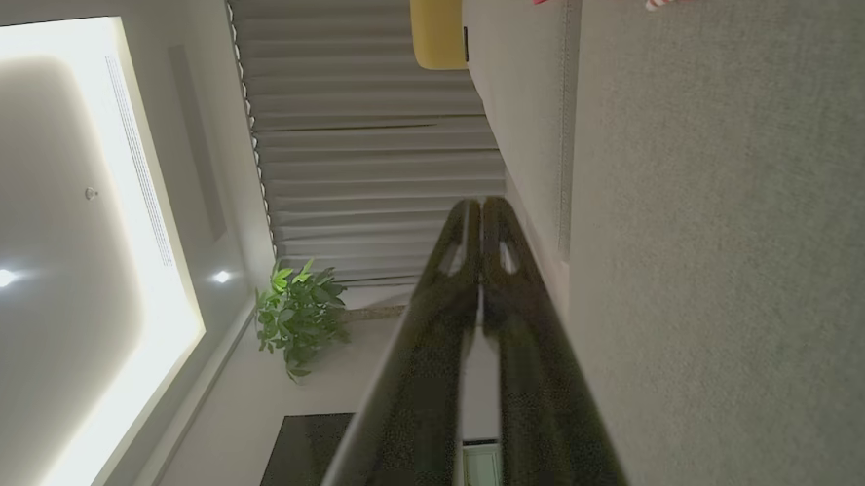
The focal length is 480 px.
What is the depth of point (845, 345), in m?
0.136
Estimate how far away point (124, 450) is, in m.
2.507
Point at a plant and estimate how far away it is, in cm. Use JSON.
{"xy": [301, 308], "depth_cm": 350.5}
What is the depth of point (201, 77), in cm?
370.2
